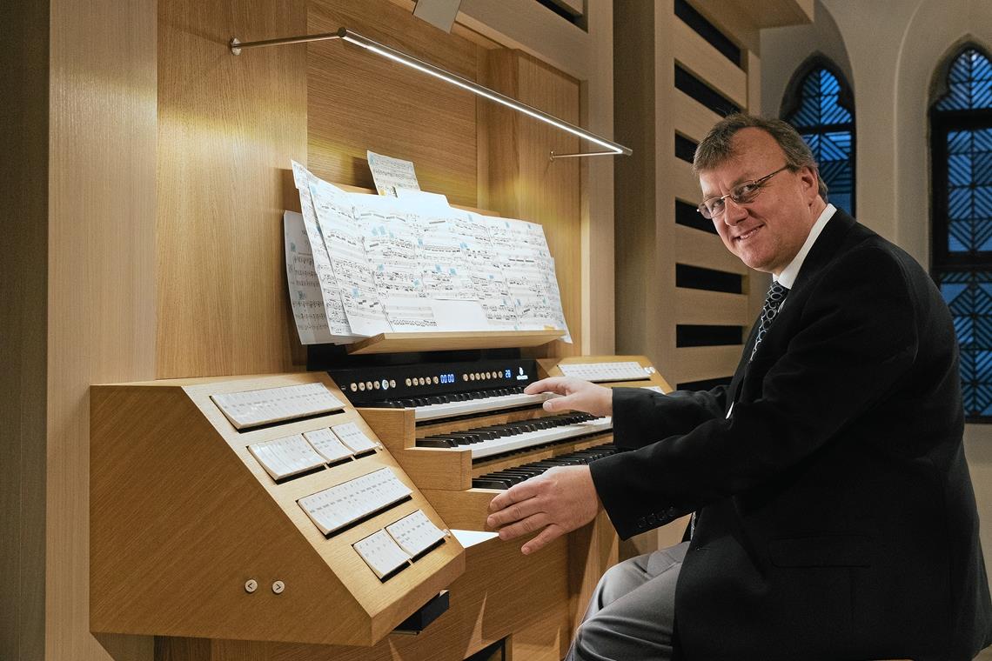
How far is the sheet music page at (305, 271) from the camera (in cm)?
266.8
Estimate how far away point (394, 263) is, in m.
2.887
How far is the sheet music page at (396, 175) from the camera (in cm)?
315.0
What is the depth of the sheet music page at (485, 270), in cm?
334.2
